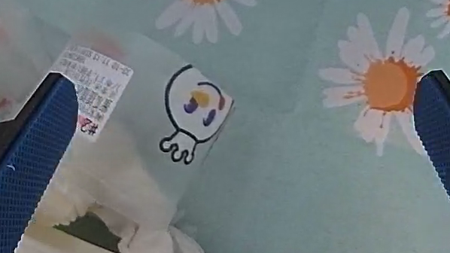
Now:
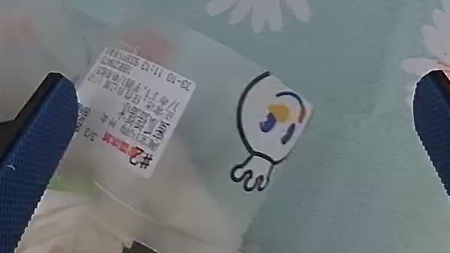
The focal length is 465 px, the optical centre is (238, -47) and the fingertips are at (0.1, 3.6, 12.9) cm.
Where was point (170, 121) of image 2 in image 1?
[112, 99]
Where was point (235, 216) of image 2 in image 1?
[167, 188]
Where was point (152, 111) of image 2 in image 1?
[99, 90]
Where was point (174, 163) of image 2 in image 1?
[115, 133]
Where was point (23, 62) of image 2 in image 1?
[0, 63]
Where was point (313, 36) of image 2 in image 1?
[243, 47]
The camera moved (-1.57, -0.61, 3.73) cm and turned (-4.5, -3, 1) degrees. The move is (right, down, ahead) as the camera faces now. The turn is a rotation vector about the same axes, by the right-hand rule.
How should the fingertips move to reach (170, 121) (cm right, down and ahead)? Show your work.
Same point in image 1: (112, 99)
Lens distortion: noticeable, but triangulation still works here
With the camera's turn undone = (112, 99) rotated by (4.5, 3, -1) degrees = (142, 60)
Shift in y = 60 − 121 = -61 px
Pixels from centre = 60 − (-47) = 107 px
Depth = (focal length × move down − pixels from centre × move ahead) ÷ shift = (465 × (-0.61) − 107 × 3.73) ÷ (-61) = (-283.65 − 399.11) ÷ (-61) = -682.76 ÷ (-61) = 11.2 cm
Right of the camera ≈ -1.8 cm
Down from the camera ≈ 4.3 cm
Offset = (right, down, depth) − fingertips = (-1.8, 4.3, 11.2) − (0.1, 3.6, 12.9) = (-1.9, 0.7, -1.7) cm
Between the fingers? yes
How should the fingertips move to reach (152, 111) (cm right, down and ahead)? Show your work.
Same point in image 1: (99, 90)
Lens distortion: noticeable, but triangulation still works here
With the camera's turn undone = (99, 90) rotated by (4.5, 3, -1) degrees = (130, 52)
Shift in y = 52 − 111 = -59 px
Pixels from centre = 52 − (-47) = 99 px
Depth = (focal length × move down − pixels from centre × move ahead) ÷ shift = (465 × (-0.61) − 99 × 3.73) ÷ (-59) = (-283.65 − 369.27) ÷ (-59) = -652.92 ÷ (-59) = 11.1 cm
Right of the camera ≈ -2.2 cm
Down from the camera ≈ 4.0 cm
Offset = (right, down, depth) − fingertips = (-2.2, 4.0, 11.1) − (0.1, 3.6, 12.9) = (-2.3, 0.4, -1.8) cm
Between the fingers? maybe
